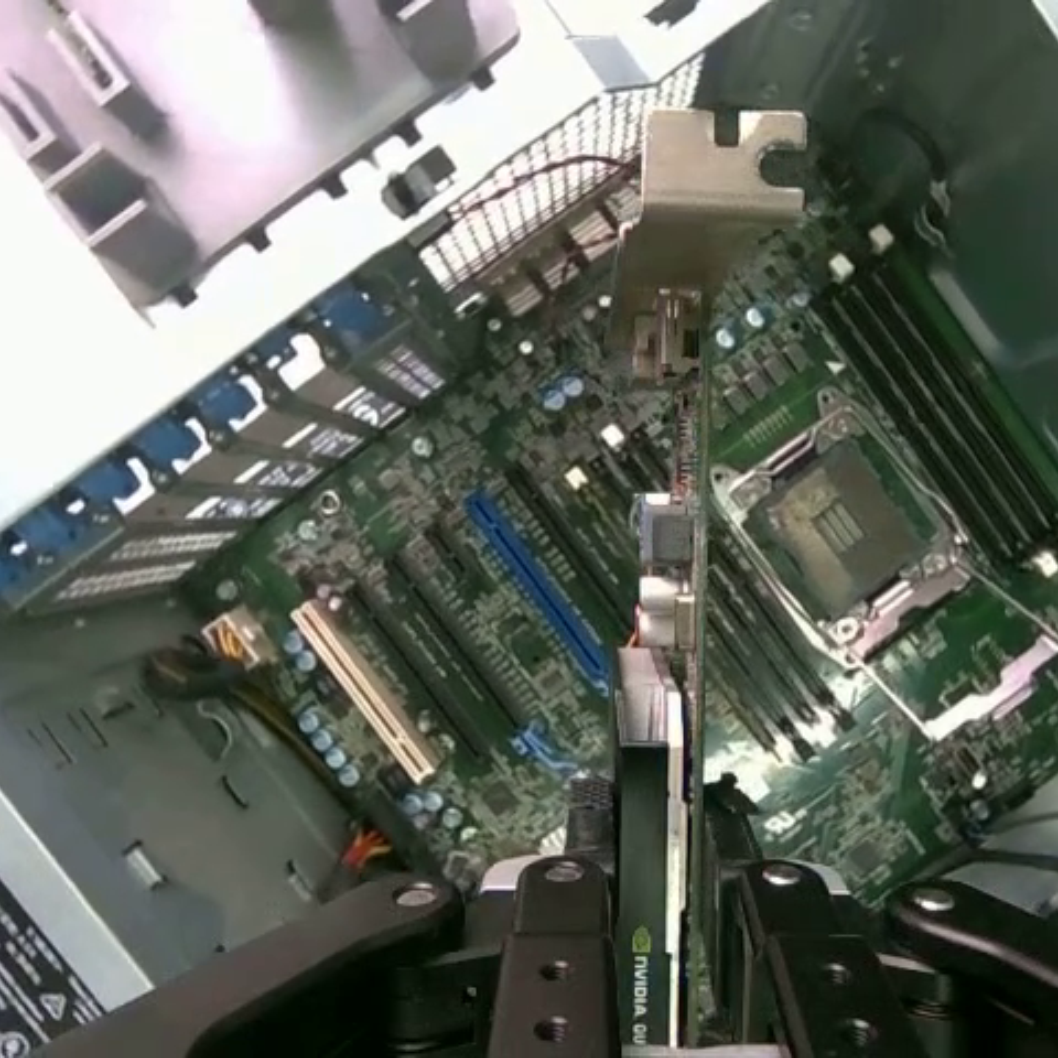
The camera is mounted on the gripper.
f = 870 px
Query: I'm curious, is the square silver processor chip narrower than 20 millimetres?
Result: no
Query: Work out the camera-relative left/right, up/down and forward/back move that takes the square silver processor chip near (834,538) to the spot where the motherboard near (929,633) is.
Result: 41 millimetres right, 40 millimetres down, 3 millimetres forward
